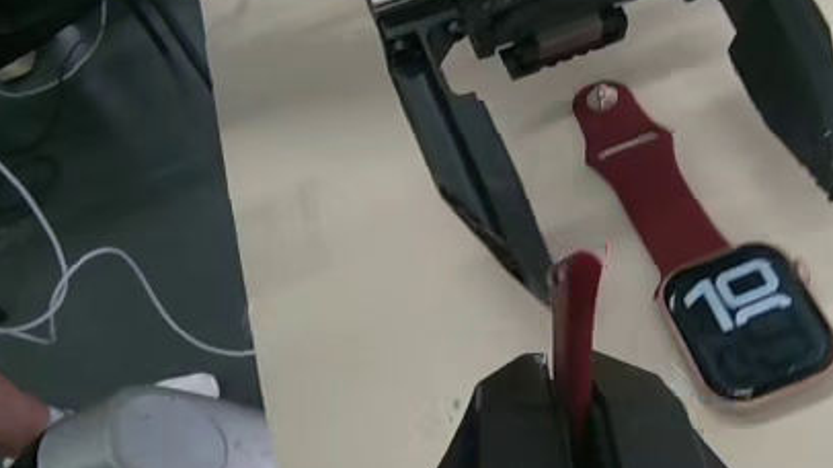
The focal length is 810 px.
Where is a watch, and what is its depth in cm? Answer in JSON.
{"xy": [741, 308], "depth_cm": 19.6}
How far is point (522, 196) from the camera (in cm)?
18.1
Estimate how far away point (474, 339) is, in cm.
22.0
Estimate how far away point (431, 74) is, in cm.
18.9
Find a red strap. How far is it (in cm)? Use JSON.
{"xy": [676, 230], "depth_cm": 22.0}
